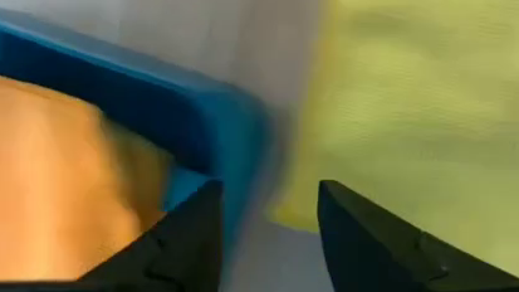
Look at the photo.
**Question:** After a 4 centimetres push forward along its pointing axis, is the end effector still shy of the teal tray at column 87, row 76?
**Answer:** Yes.

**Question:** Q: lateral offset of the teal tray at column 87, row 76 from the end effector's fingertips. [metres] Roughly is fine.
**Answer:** Left 0.08 metres.

